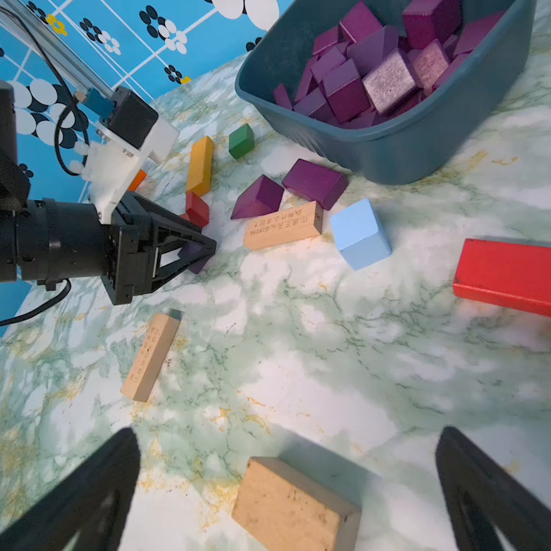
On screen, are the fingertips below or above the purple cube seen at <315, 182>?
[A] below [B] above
A
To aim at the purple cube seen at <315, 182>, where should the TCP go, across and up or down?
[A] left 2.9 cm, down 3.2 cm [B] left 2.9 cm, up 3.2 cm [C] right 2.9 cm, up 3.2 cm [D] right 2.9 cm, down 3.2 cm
C
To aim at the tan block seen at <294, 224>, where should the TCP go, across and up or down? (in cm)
right 1.1 cm, up 0.4 cm
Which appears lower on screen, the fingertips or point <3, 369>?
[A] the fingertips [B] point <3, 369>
A
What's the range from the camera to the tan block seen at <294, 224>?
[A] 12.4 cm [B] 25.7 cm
B
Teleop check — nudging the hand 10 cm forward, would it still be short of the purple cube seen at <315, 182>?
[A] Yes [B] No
A
